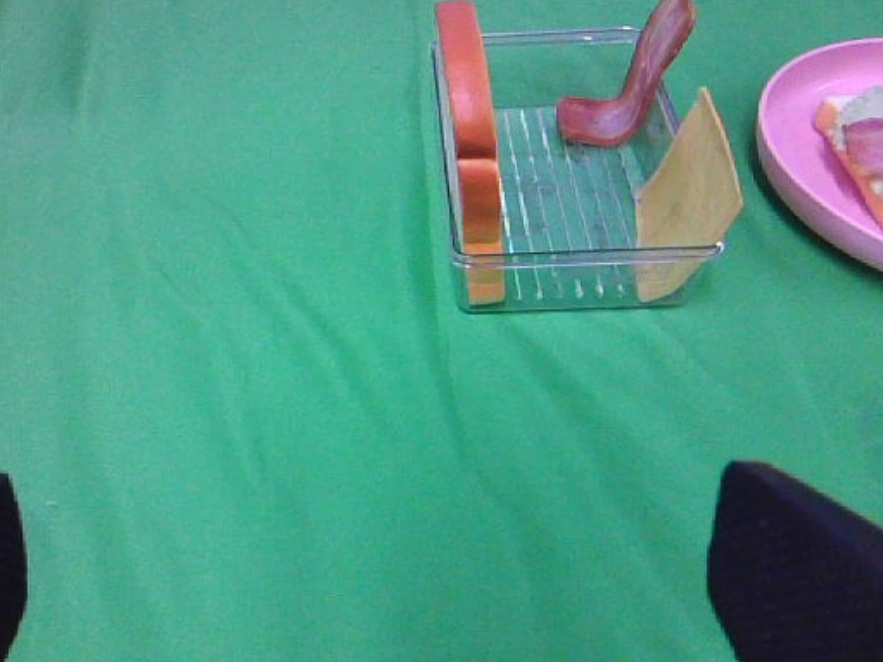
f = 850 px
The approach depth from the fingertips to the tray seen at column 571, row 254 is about 30.0 centimetres.
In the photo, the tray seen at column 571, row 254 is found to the right of the gripper.
